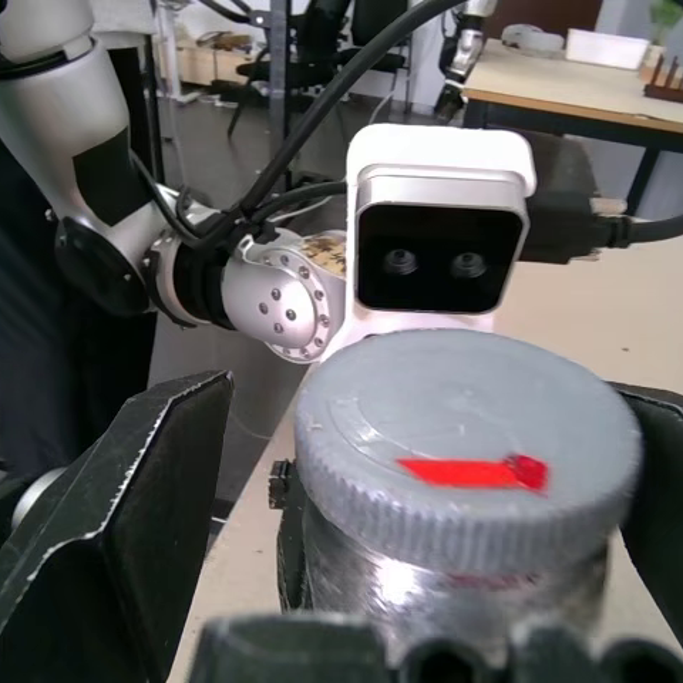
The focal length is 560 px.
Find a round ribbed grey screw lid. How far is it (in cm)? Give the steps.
Location: (456, 397)
Opposite edges: (296, 418), (634, 486)
Apparent span = √((634 - 296)² + (486 - 418)²) = 345 px
Real span ≈ 4.7 cm
Depth = focal length × real span / apparent span = 560 × 4.7 / 345 = 7.6 cm
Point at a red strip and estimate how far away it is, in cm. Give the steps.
Location: (518, 470)
Opposite edges: (404, 467), (546, 474)
Apparent span = √((546 - 404)² + (474 - 467)²) = 142 px
Real span ≈ 1.8 cm
Depth = focal length × real span / apparent span = 560 × 1.8 / 142 = 7.1 cm
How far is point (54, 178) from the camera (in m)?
0.274
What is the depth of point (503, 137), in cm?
14.0
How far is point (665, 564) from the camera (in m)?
0.074
